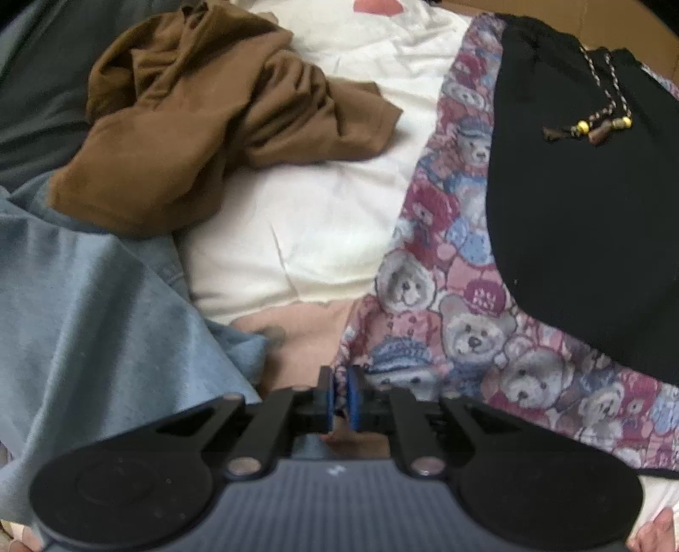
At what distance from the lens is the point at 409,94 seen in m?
0.222

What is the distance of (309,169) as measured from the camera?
20.7cm

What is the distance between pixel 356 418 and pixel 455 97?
0.239 metres

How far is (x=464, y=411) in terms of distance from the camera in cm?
7.9

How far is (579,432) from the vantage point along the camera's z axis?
12.7cm

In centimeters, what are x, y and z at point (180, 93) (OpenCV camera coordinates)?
(-13.0, -17.0, 19.5)

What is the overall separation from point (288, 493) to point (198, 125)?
21.4cm

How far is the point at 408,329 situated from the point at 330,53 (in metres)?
0.297

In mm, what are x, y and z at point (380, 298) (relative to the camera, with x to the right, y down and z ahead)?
(22, 0, 158)

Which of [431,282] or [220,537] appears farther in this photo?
[431,282]

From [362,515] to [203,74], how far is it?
29.6cm

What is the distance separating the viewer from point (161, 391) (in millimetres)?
150

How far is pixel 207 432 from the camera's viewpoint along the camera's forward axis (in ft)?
0.224

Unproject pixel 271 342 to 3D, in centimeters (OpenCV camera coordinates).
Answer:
(-3.8, 2.6, 18.2)

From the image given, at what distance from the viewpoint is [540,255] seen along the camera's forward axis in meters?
0.159

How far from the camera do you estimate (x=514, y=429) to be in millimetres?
67

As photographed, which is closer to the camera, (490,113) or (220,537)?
(220,537)

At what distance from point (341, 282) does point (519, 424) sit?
13.4 cm

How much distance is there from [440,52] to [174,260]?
0.323m

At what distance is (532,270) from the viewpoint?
0.158 metres

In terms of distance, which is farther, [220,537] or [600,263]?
[600,263]

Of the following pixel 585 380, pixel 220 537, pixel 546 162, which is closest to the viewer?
pixel 220 537

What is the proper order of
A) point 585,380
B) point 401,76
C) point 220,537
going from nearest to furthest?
point 220,537
point 585,380
point 401,76
